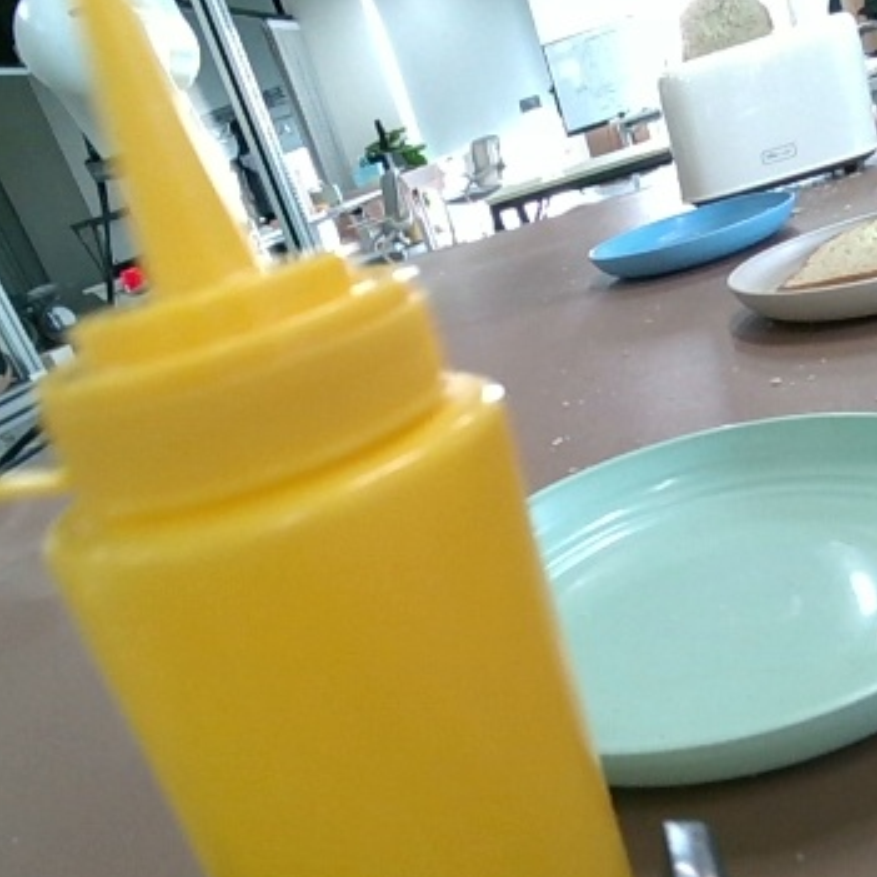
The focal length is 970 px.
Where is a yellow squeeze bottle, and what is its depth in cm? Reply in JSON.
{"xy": [296, 563], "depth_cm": 7.4}
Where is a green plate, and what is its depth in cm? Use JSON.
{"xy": [778, 583], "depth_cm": 31.1}
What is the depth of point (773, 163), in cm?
109.9
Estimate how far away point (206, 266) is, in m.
0.08
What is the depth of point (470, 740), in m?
0.09
